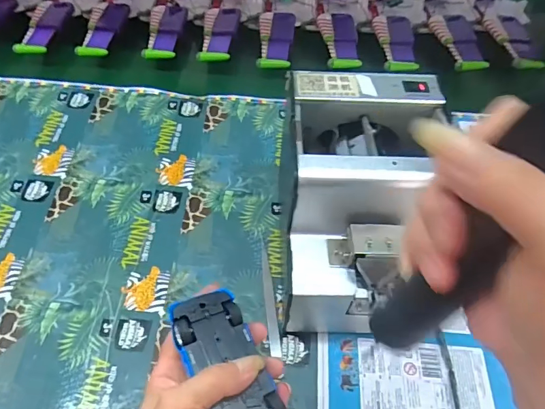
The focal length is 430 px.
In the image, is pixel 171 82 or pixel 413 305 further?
pixel 171 82

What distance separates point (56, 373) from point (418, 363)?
30.3cm

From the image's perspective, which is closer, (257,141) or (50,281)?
(50,281)

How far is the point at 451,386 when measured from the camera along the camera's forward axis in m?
0.36

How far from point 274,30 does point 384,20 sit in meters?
0.17

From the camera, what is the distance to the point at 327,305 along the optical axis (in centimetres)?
39.3

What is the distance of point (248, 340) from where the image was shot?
1.038ft

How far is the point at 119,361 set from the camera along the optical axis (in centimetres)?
35.8

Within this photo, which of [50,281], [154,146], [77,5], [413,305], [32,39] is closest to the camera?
[413,305]

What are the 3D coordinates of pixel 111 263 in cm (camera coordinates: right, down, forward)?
(-15.5, 5.7, 41.0)

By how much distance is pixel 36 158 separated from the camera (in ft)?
1.58

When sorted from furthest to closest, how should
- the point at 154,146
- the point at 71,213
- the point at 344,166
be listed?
the point at 154,146, the point at 71,213, the point at 344,166

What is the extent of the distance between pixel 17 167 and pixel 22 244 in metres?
0.11

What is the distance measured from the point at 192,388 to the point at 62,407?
13.9 centimetres

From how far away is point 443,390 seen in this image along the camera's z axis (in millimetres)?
359

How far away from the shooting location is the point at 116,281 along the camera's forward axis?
400 millimetres

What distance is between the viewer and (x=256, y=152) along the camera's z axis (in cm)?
50.3

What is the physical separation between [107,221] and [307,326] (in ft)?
0.74

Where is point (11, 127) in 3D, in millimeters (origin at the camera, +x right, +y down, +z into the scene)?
(-310, -91, 507)

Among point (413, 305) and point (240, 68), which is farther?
point (240, 68)

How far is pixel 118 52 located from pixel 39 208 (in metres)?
0.29

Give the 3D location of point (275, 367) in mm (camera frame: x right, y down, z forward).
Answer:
(2, 117, 308)

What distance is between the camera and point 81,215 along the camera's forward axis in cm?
44.2
